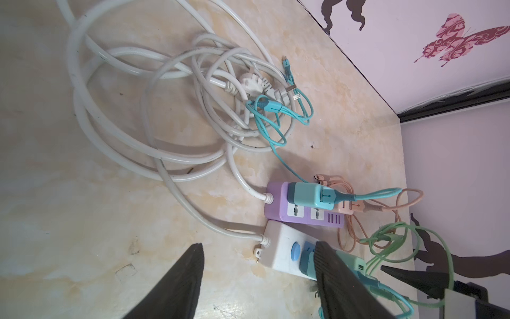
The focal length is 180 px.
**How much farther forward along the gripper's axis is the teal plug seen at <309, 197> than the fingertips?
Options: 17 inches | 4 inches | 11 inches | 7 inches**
4 inches

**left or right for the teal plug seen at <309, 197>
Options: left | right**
right

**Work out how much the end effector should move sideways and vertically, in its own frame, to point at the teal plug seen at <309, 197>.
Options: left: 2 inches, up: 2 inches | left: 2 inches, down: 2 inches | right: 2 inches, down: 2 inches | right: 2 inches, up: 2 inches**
right: 2 inches, down: 2 inches

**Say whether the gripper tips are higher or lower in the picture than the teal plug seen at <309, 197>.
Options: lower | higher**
lower

